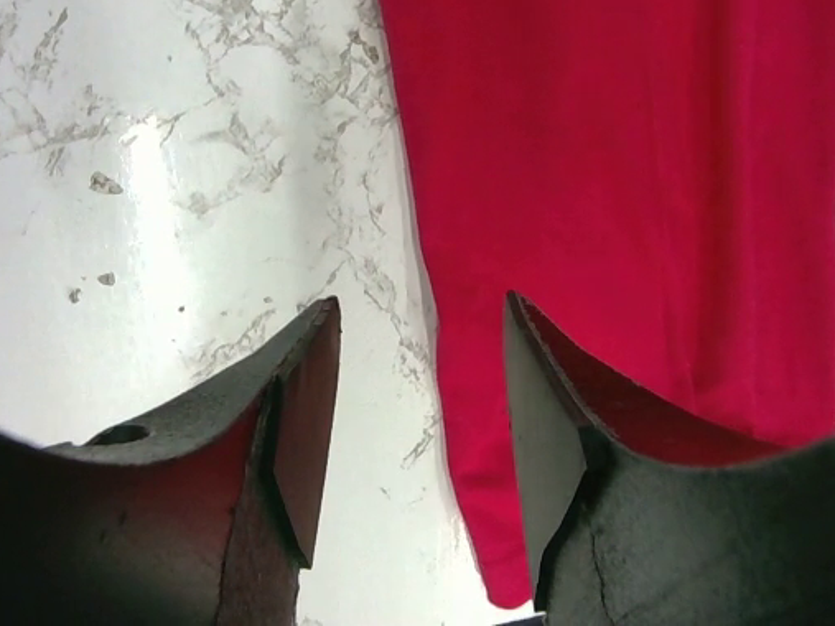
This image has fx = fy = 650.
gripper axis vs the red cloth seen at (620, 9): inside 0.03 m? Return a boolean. false
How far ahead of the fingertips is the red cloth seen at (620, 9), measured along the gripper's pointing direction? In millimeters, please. 140 mm forward.
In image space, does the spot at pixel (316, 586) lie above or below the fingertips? Below.
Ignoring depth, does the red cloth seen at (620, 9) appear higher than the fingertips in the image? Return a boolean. True.
